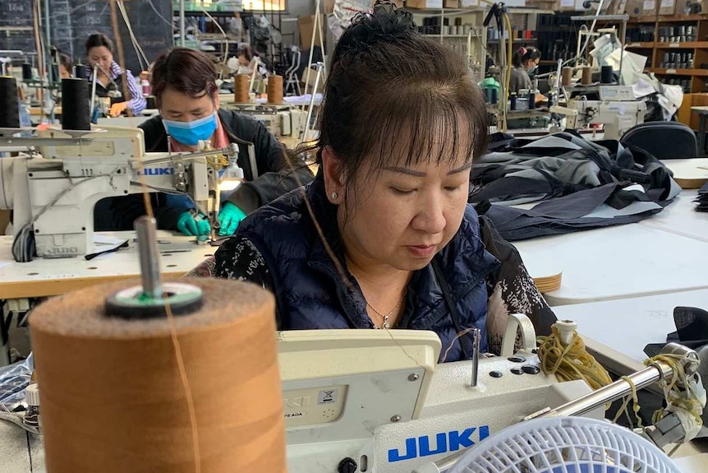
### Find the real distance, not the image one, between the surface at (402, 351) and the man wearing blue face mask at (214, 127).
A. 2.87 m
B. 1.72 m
B

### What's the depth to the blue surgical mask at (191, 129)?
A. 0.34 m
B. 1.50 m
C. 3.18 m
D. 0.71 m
C

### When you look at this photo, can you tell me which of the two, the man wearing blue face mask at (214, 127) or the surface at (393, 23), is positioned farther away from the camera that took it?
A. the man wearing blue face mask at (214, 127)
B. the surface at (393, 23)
A

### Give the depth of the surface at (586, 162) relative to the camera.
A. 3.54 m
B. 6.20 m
A

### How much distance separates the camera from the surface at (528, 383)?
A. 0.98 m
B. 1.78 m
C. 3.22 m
B

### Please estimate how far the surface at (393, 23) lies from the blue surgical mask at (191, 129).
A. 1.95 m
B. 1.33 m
B

